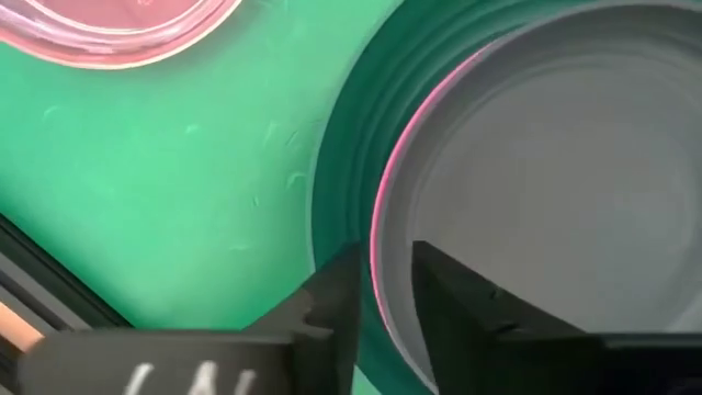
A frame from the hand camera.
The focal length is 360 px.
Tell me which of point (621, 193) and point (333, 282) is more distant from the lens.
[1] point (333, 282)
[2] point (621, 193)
2

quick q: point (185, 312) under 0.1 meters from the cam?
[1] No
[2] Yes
1

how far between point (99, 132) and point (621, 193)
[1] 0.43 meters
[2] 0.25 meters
2

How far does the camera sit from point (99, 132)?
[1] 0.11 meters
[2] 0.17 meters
2

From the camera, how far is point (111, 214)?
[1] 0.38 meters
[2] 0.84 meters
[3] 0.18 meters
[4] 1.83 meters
3

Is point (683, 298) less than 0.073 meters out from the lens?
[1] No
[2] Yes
1

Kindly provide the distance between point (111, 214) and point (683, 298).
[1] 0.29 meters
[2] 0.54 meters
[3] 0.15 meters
1

